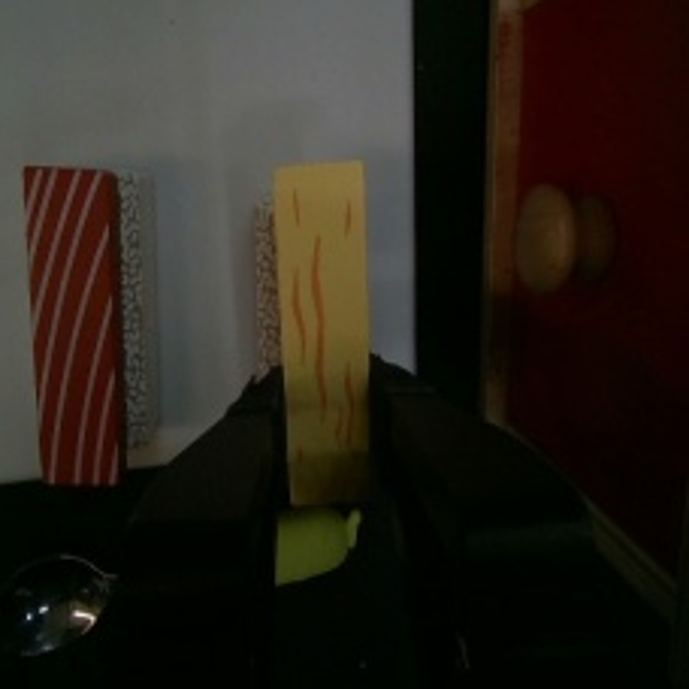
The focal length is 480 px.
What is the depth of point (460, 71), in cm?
18.3
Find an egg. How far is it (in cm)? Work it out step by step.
Location: (318, 276)
Edge pixels: (281, 335), (365, 332)
Span in the image = sqrt((365 - 281)^2 + (335 - 332)^2) = 84 px
Actual span ≈ 2.4 cm
Distance = focal length * actual span / span in the image = 480 * 2.4 / 84 = 13.7 cm
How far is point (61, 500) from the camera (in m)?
0.189
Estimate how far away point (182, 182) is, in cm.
17.8
